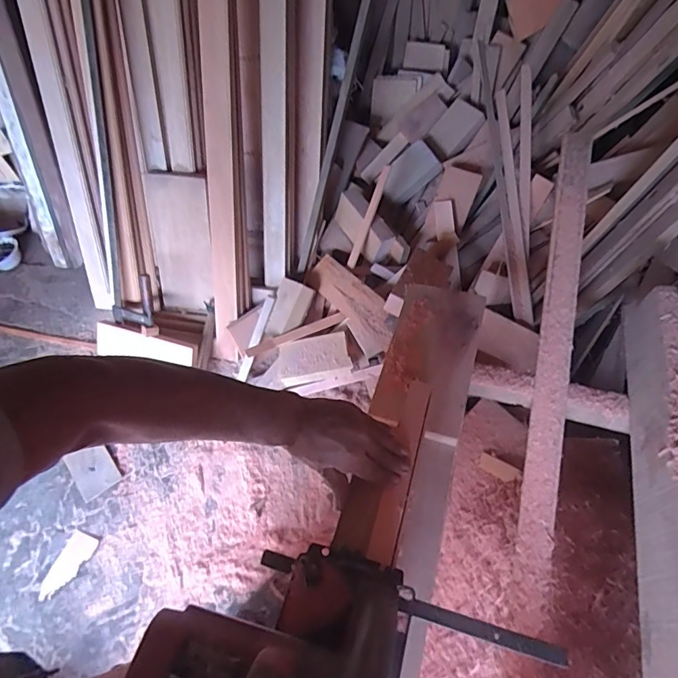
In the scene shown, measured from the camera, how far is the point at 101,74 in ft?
3.90

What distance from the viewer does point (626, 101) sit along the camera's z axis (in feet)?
4.00

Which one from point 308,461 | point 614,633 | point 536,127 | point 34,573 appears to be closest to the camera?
point 308,461

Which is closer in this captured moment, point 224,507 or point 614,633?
point 614,633

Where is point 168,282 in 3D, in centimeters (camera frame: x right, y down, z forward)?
(-56.4, -18.6, 151.3)

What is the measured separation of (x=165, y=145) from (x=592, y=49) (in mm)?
1247

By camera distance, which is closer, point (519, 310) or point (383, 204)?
point (519, 310)

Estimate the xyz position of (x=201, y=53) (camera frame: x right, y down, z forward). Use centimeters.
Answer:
(-37.6, -78.4, 125.7)

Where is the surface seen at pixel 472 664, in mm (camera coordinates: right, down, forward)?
(274, 668, 940)

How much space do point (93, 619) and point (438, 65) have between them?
2.04 meters

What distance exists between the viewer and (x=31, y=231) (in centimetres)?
178.5

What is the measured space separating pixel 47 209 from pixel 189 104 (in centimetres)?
66.9

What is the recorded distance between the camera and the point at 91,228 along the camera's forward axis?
163.3 cm

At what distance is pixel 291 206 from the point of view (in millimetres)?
1440

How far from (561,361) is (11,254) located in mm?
1876

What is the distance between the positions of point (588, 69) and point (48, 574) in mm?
1996

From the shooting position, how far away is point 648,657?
0.60m

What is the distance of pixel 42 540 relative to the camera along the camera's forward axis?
48.40 inches

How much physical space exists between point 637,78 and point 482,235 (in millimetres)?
539

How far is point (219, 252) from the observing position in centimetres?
142.2

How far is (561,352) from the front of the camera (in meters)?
0.83

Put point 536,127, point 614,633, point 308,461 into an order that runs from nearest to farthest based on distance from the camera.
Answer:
point 308,461
point 614,633
point 536,127

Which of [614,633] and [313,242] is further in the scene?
[313,242]
